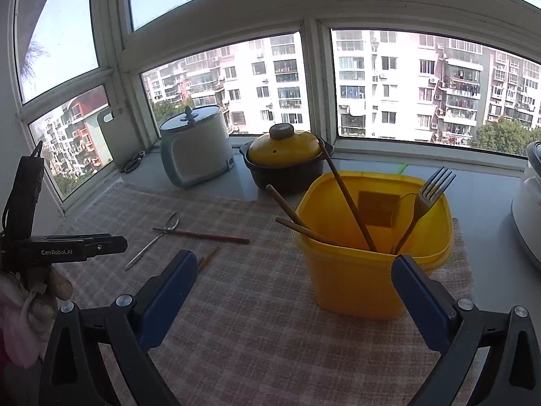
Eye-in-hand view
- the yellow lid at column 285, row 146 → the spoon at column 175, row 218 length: 26.8 cm.
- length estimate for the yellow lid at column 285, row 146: 13.9 cm.
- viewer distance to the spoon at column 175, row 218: 43.8 cm.
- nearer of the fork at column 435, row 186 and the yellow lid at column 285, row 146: The fork.
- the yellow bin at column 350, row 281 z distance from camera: 18.5 cm.
